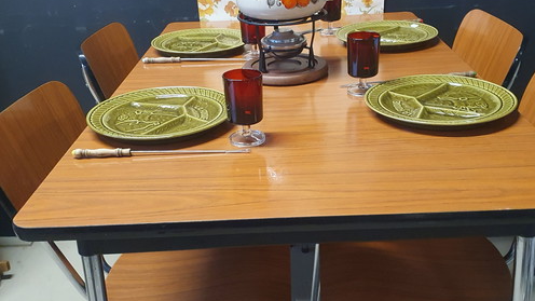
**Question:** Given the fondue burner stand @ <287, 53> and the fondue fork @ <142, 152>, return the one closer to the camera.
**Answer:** the fondue fork

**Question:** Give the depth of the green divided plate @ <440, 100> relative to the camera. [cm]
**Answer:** 169.1 cm

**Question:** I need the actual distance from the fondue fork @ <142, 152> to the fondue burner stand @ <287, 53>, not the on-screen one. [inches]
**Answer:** 19.7 in

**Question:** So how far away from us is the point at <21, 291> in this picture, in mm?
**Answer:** 2309 mm

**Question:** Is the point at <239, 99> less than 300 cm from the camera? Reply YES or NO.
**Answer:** YES

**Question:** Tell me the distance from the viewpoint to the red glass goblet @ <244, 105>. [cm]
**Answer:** 153.2 cm

